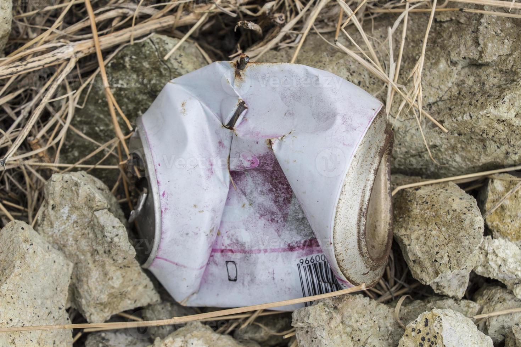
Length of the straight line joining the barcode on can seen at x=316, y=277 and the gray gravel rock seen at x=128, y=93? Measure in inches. roughly 4 in
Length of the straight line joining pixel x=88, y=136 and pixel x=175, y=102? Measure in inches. roughly 2 in
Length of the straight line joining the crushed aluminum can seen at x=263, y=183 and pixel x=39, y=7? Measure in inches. roughly 4 in
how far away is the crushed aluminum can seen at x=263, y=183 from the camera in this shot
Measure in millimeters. roughly 226 mm
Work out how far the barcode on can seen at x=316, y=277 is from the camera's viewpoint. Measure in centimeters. roughly 23 cm
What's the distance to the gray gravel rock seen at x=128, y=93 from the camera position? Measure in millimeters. roughly 254 mm
